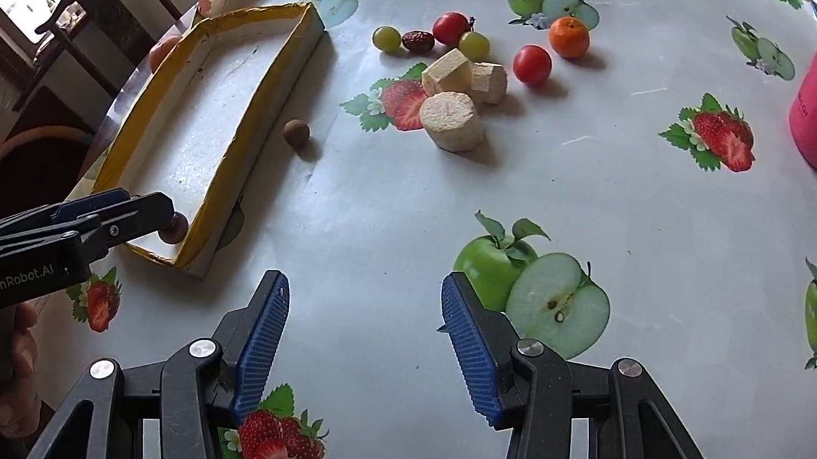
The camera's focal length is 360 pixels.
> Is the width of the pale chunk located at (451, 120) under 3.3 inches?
yes
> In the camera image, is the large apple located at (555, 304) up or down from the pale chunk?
down
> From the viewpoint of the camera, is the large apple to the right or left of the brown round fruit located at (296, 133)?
right
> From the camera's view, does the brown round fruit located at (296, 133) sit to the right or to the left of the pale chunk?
left
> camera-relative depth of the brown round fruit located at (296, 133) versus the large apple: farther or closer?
farther
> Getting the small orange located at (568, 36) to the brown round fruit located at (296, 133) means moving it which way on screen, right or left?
left
